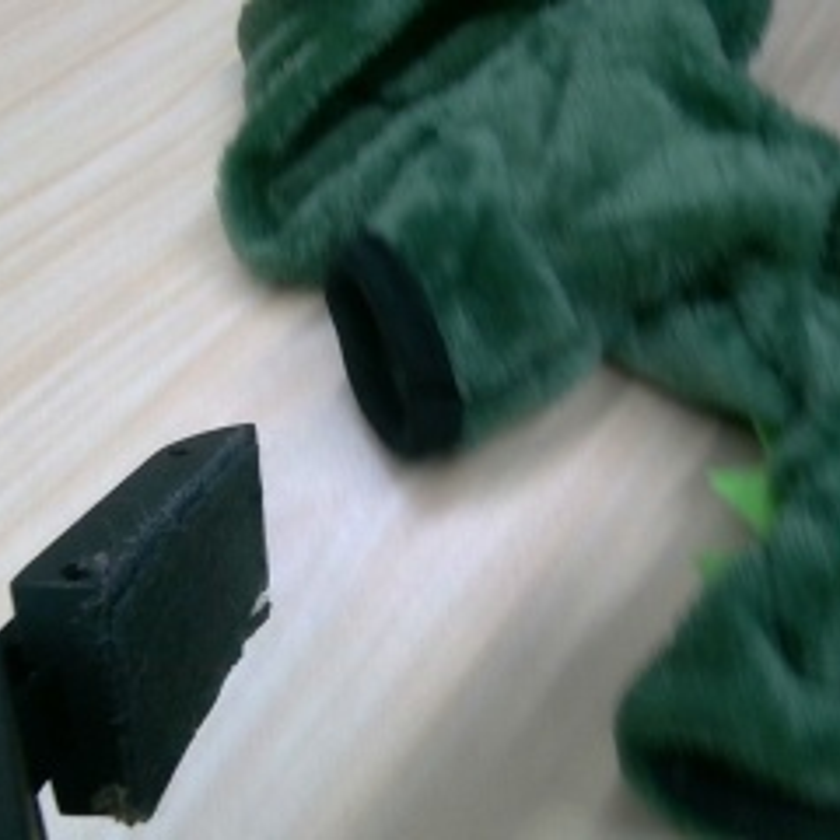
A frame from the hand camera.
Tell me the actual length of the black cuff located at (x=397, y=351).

0.049 meters

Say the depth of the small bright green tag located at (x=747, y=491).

0.173 meters

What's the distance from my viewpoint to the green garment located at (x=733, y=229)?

0.169 meters

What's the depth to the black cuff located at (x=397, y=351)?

0.157 meters

